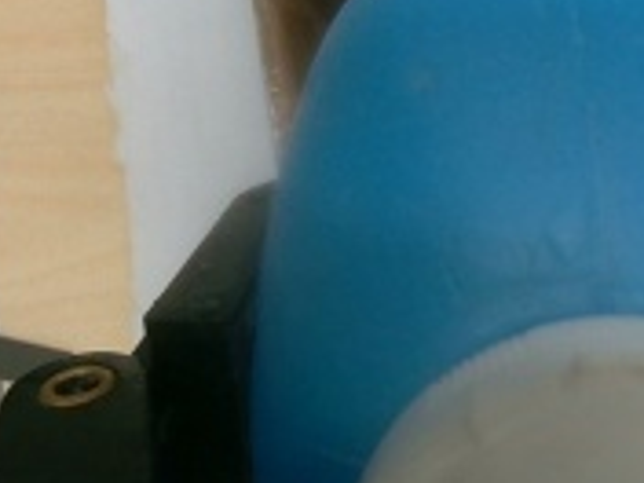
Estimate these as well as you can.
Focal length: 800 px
- Depth to the surface at (470,140), please.
- 7.3 centimeters
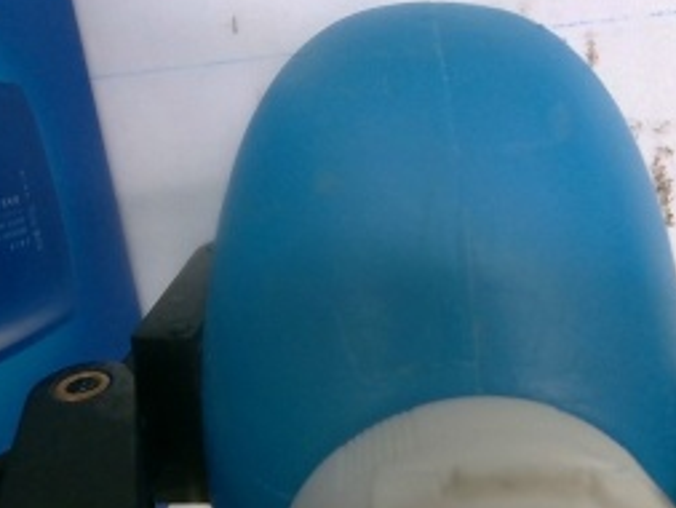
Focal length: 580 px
- Depth to the surface at (9,212), please.
- 15.1 centimeters
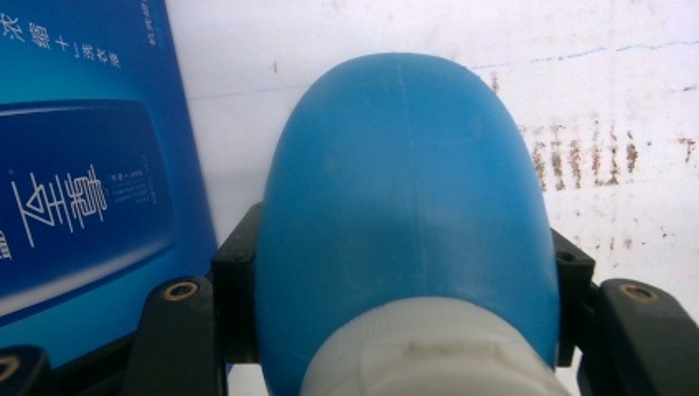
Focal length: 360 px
- Depth to the blue plastic bottle located at (404,165), please.
- 7.4 centimeters
